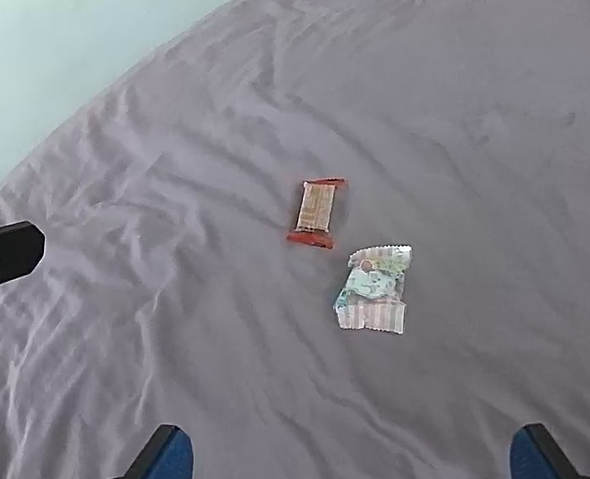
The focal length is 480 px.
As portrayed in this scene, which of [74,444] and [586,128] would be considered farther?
[586,128]

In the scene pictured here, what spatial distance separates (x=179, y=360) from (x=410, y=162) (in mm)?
253

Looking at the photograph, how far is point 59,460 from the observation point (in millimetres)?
295

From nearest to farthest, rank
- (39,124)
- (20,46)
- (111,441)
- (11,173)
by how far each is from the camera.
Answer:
(111,441)
(11,173)
(20,46)
(39,124)

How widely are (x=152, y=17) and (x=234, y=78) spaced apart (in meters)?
0.917

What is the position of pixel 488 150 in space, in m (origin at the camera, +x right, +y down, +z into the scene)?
(0.173, -0.085, 0.407)

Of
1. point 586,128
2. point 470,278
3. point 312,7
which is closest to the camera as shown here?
point 470,278

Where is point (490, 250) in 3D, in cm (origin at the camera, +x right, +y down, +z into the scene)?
(15.0, 0.6, 34.7)

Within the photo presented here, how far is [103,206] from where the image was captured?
439 millimetres

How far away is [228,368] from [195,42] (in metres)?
0.460

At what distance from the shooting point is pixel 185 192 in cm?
42.9

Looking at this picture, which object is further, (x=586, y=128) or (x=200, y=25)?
(x=200, y=25)

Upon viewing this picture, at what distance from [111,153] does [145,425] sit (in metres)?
0.301

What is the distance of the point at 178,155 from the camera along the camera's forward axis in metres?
0.461

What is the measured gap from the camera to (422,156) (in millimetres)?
411

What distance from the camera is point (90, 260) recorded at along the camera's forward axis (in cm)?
40.2

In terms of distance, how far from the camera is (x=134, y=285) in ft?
1.242

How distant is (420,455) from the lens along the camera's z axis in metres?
0.267

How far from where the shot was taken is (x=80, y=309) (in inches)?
14.69

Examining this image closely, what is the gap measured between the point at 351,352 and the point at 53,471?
24.0cm

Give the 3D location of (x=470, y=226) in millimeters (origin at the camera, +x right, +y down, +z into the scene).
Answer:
(138, -12, 362)

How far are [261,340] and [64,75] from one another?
1122mm
